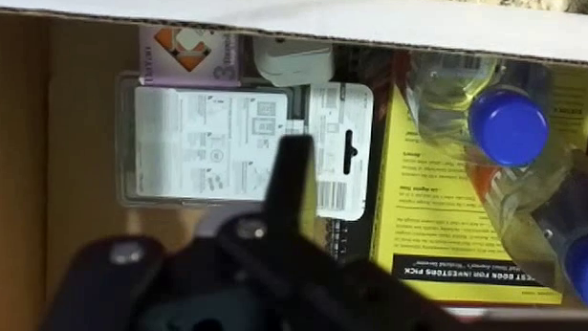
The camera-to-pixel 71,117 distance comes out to 515 millimetres.
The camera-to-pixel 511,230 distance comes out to 361 millimetres.
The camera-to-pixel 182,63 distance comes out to 439 millimetres.
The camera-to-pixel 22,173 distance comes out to 493 millimetres.
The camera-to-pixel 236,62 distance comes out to 438 millimetres.
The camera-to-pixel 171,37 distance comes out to 434 millimetres.
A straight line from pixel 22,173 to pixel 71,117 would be 51 millimetres long.
